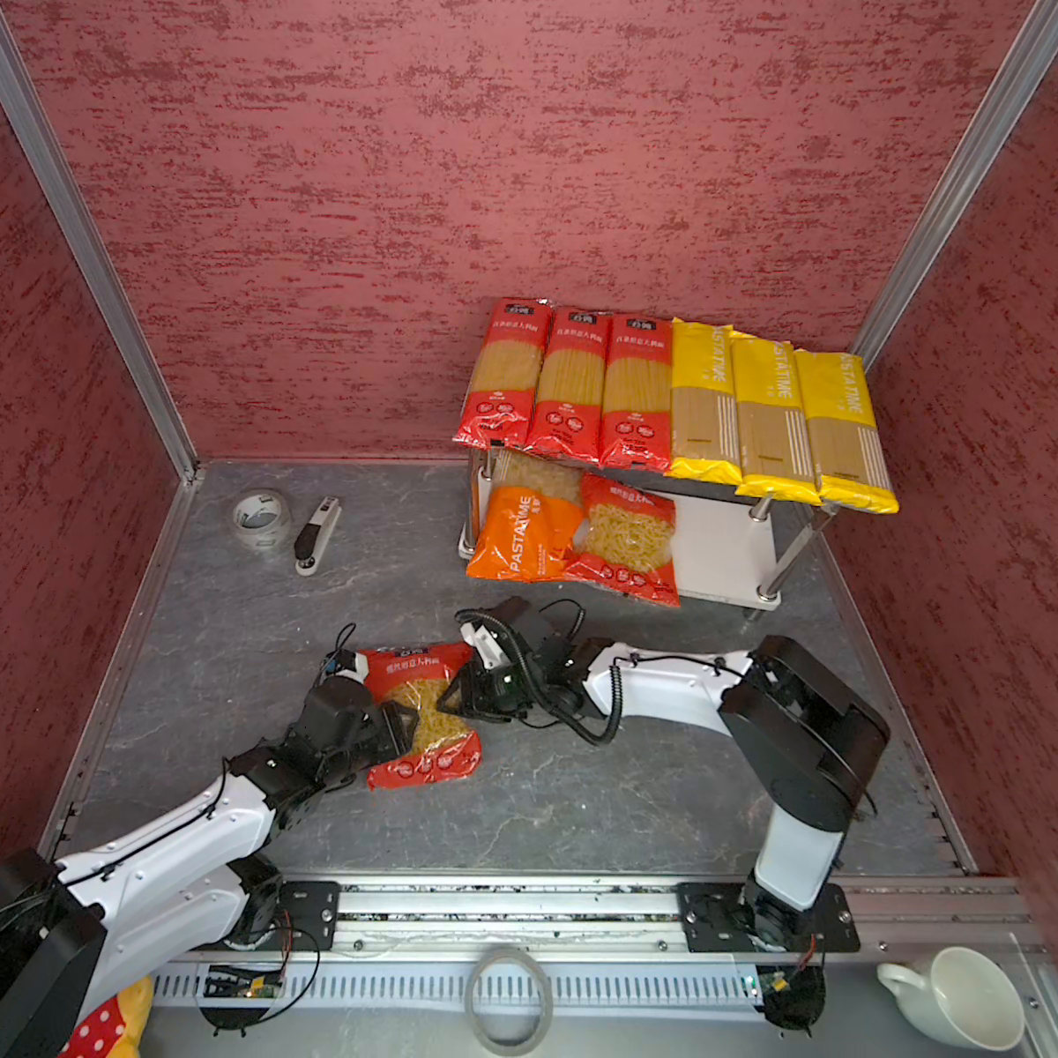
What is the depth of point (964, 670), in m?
0.86
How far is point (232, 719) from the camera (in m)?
0.91
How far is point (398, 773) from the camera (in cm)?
81.3
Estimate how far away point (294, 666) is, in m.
0.97
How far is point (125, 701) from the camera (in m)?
0.95
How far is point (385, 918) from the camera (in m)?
0.77
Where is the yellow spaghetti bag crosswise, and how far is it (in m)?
(706, 413), 0.780 m
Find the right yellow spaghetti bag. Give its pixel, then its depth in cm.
(848, 455), 73.6 cm
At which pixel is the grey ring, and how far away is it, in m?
(515, 952), 0.742 m
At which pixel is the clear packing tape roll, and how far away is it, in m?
(261, 517), 1.142 m
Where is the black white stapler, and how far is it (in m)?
(312, 538), 1.056 m
